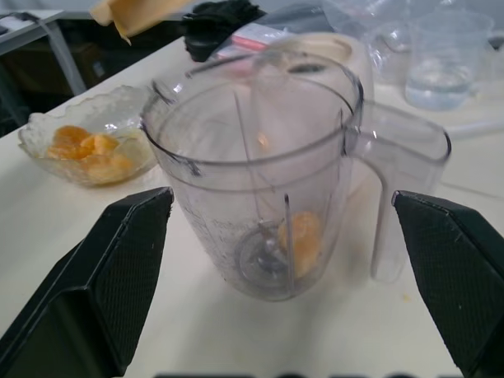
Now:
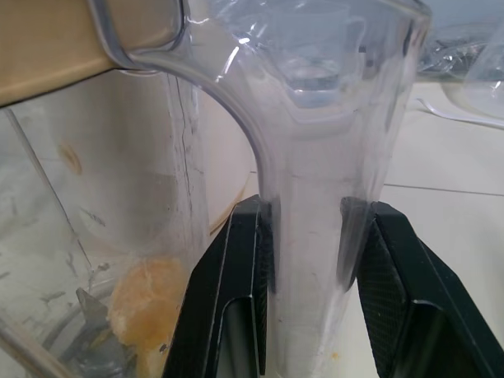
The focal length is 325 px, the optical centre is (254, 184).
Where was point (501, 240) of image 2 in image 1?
out of view
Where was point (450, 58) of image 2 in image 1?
out of view
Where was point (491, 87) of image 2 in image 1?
out of view
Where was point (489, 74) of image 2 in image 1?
out of view
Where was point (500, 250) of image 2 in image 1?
out of view
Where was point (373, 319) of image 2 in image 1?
on the gripper
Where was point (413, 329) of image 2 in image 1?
on the gripper
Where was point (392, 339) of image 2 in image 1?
on the gripper
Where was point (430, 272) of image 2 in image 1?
on the gripper
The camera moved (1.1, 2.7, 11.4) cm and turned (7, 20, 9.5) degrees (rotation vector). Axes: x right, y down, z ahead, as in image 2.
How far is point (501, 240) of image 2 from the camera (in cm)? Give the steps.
Match in image 1: out of view, so can't triangulate
Depth by eye ≈ 21.6 cm
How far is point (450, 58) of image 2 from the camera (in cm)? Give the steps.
Match in image 1: out of view, so can't triangulate
Depth by eye ≈ 39.6 cm
